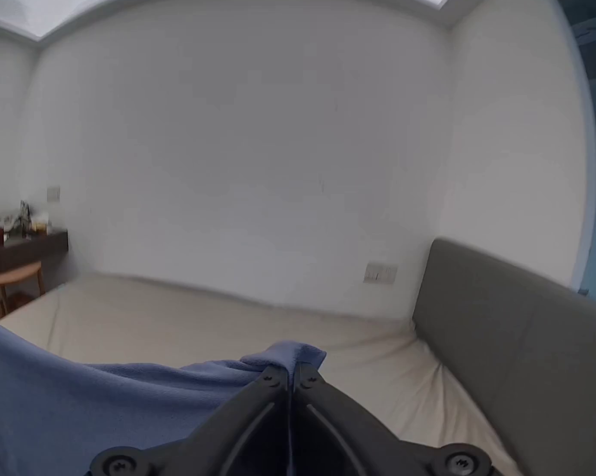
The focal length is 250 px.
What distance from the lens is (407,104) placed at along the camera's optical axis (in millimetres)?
1139

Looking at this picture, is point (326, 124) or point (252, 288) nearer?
point (326, 124)

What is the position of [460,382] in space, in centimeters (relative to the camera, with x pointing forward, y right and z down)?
(71.8, 65.9, 55.2)

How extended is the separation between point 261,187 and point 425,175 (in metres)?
0.875

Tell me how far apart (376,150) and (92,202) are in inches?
66.27

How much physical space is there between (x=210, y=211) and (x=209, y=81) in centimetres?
71.4

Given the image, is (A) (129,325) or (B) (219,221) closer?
(A) (129,325)

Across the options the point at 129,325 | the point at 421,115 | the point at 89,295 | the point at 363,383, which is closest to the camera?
the point at 363,383

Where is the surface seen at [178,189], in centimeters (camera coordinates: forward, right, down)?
(118.2, -62.5, -26.9)

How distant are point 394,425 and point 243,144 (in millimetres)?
1312

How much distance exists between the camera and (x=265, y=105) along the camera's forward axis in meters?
1.129

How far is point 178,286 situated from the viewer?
1260 millimetres

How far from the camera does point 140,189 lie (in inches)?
46.18

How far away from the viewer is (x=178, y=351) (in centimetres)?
74.2

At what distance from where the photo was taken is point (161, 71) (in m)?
1.062

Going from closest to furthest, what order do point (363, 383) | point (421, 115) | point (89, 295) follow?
point (363, 383)
point (89, 295)
point (421, 115)

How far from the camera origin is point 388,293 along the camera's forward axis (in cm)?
130.2

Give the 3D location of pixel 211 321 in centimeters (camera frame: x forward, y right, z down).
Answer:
(99.0, -37.9, 36.3)

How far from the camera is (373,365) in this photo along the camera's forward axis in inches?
33.31

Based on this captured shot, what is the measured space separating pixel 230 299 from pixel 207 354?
0.489 m

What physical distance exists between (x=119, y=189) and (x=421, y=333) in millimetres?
1867

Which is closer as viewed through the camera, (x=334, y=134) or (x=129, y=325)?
(x=129, y=325)

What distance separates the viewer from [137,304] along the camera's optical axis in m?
0.986
